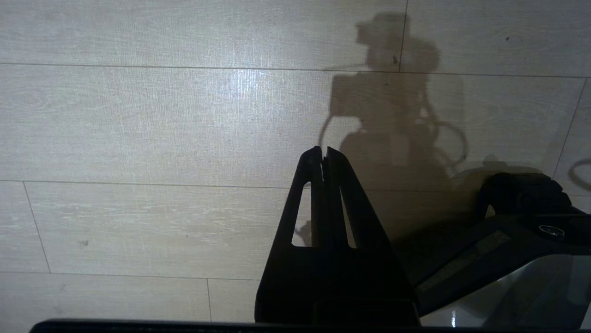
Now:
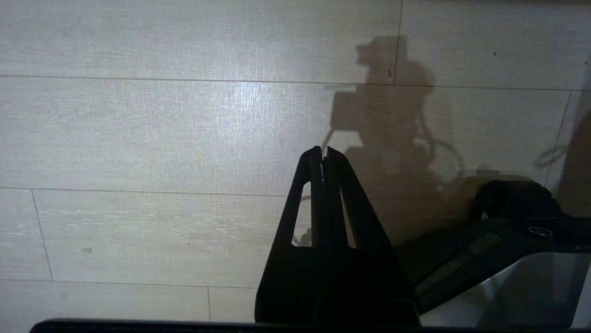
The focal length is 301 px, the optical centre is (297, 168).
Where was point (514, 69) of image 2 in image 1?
[527, 55]
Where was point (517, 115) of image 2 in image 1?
[528, 104]
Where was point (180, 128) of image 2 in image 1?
[174, 118]
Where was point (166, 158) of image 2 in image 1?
[161, 149]
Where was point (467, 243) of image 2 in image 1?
[474, 242]
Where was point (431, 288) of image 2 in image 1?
[436, 287]
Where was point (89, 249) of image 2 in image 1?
[86, 242]
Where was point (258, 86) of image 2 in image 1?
[256, 73]
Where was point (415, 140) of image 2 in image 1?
[420, 130]
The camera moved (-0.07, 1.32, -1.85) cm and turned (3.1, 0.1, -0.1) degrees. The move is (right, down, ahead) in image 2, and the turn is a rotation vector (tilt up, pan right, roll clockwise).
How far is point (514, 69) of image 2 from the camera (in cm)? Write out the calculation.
Same point in image 1: (527, 55)
Lens distortion: small
Without the rotation = (527, 55) rotated by (-3.1, -0.1, 0.1) degrees = (522, 74)
Disparity in x = 522 - 514 = 8 px, too small to triangulate
Depth by eye ≈ 47.7 cm
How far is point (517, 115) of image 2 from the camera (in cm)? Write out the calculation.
Same point in image 1: (528, 104)
Lens distortion: small
Without the rotation = (528, 104) rotated by (-3.1, -0.1, 0.1) degrees = (525, 121)
Disparity in x = 525 - 517 = 8 px, too small to triangulate
Depth by eye ≈ 49.6 cm
